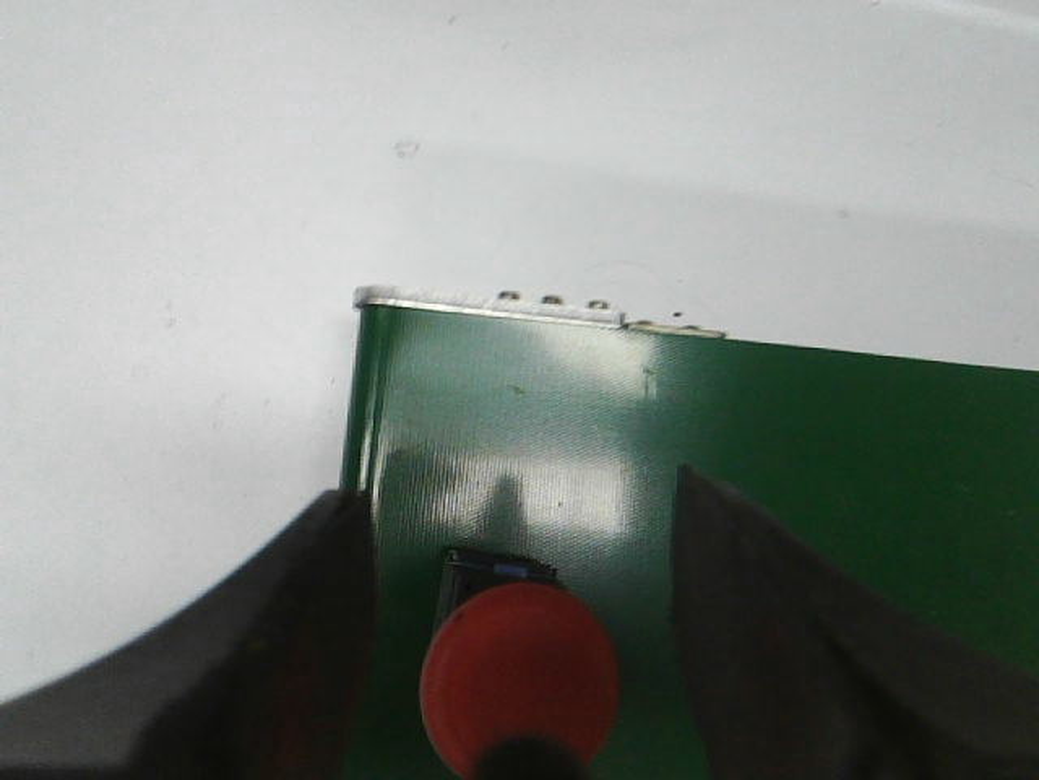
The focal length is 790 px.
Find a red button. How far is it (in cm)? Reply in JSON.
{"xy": [521, 662], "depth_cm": 13.0}
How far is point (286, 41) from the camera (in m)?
0.307
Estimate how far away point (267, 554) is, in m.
0.097
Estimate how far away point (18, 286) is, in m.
0.282
